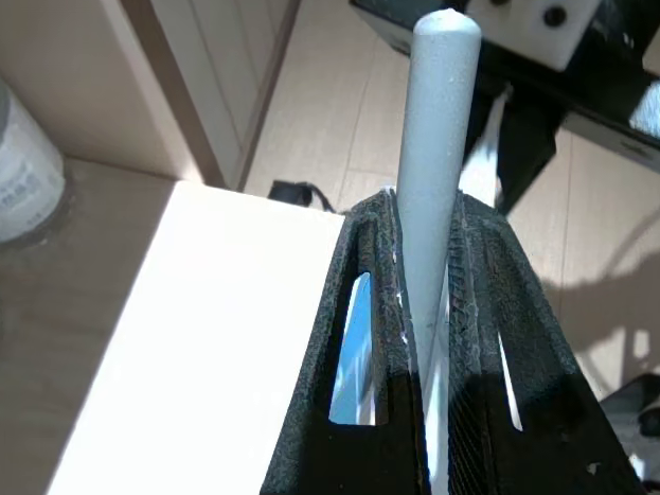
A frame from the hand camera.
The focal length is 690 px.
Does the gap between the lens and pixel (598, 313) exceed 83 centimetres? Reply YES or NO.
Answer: YES.
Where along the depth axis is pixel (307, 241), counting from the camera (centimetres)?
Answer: Its depth is about 37.2 centimetres.
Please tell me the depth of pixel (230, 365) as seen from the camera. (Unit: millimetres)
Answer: 347 millimetres or so.
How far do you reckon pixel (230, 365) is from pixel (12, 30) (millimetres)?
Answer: About 182 millimetres, straight-line.
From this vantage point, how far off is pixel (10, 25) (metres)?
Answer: Close to 0.300 metres.
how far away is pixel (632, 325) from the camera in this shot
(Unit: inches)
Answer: About 44.1 inches from the camera.
